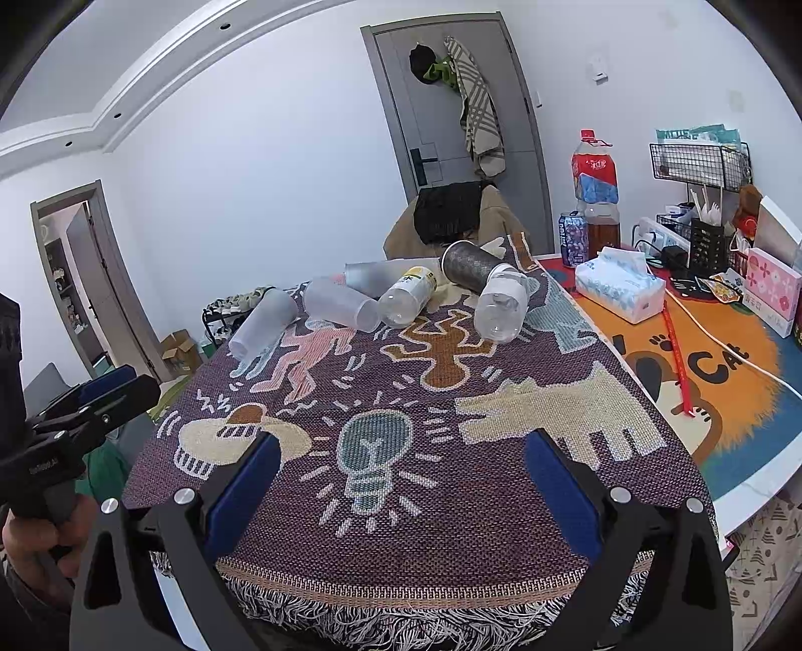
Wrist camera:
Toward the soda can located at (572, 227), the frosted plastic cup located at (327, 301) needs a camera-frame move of 0.473m to the right, 0.156m up and 0.027m back.
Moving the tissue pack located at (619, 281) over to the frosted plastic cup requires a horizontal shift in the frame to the left.
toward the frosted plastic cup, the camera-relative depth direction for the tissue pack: farther
